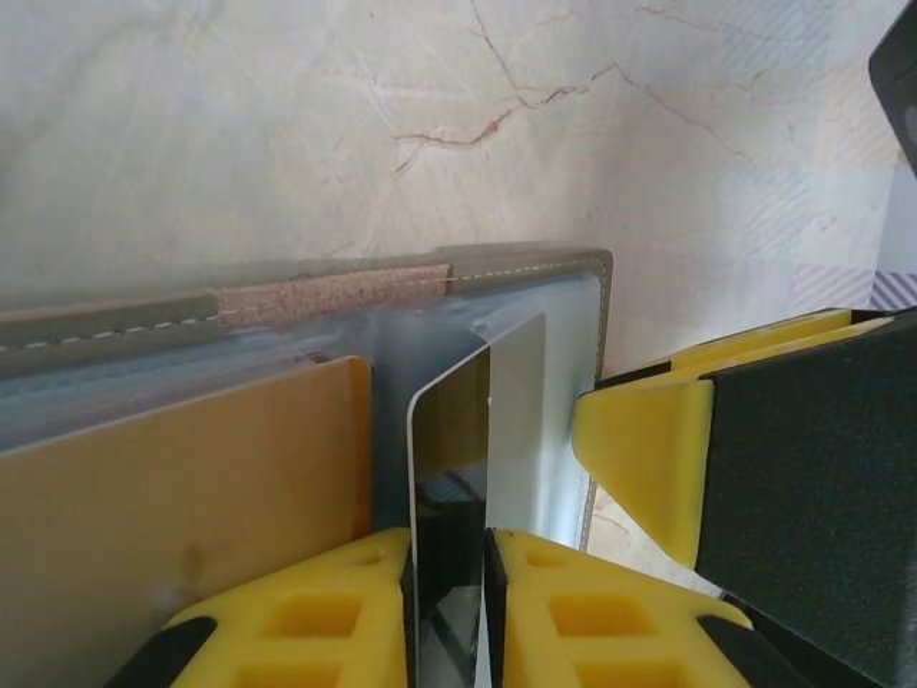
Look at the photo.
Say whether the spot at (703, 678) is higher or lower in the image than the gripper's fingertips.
lower

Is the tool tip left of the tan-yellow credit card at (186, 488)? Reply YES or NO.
NO

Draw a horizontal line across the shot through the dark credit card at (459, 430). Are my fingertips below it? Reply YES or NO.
YES

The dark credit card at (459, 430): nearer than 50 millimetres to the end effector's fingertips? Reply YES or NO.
YES

